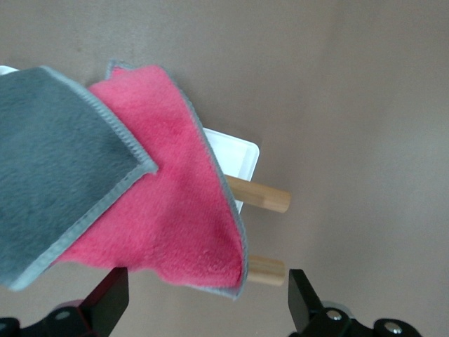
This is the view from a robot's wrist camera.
Q1. Quick one: in the image, is the cloth at column 175, row 226 down or up from the white tray at column 236, row 154?
A) down
B) up
A1. A)

Q2. Against the white tray at column 236, row 154, is the cloth at column 175, row 226 nearer to or farther from the camera? Choose closer or farther.
A) farther
B) closer
A2. B)

Q3. State whether the fingertips appear to the right or left of the white tray at column 236, row 154 in the image.
A) right
B) left
A3. B)

Q4. jaws right of the cloth at column 175, row 226?
A) Yes
B) No
A4. A)

